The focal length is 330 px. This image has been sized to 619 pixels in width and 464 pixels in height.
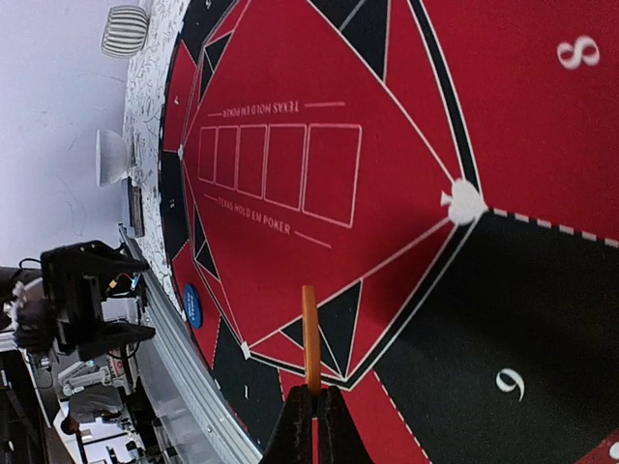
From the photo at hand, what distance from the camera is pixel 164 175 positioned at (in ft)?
1.20

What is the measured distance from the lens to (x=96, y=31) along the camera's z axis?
0.56 meters

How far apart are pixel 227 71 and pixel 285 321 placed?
0.18 metres

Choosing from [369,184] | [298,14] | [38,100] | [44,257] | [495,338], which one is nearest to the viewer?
[495,338]

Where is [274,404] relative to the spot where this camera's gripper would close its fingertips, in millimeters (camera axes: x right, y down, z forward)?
(-29, 77, 128)

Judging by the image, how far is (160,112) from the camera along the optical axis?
0.39 metres

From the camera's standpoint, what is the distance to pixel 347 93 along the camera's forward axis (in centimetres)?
14.0

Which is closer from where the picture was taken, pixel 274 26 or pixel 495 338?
pixel 495 338

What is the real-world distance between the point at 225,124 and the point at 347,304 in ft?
0.53

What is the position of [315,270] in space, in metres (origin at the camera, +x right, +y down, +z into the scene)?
(0.002, 0.020, 0.169)

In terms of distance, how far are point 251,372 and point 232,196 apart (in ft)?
0.45

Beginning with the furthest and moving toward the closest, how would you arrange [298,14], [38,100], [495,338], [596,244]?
[38,100] > [298,14] > [495,338] > [596,244]

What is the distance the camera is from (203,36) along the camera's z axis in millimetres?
259

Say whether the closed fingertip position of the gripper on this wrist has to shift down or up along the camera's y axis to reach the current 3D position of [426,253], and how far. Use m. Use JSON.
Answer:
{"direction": "up", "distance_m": 0.044}

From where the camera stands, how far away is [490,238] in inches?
3.88

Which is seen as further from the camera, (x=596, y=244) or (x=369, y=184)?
(x=369, y=184)

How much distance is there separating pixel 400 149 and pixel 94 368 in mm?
1574

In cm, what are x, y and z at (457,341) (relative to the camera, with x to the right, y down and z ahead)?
(5.5, 4.2, 11.1)

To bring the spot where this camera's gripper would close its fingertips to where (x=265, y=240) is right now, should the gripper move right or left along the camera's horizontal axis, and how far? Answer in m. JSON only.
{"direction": "left", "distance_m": 0.030}

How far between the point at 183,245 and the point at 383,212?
0.847 ft

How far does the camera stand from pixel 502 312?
0.317 feet

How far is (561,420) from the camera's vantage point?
77mm

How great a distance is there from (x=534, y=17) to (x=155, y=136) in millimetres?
444

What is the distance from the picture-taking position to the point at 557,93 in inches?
2.92

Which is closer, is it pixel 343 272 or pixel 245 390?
pixel 343 272

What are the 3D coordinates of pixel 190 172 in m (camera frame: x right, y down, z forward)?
(-0.116, -0.055, 0.298)

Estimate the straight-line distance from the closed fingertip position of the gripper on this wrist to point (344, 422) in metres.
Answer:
0.03
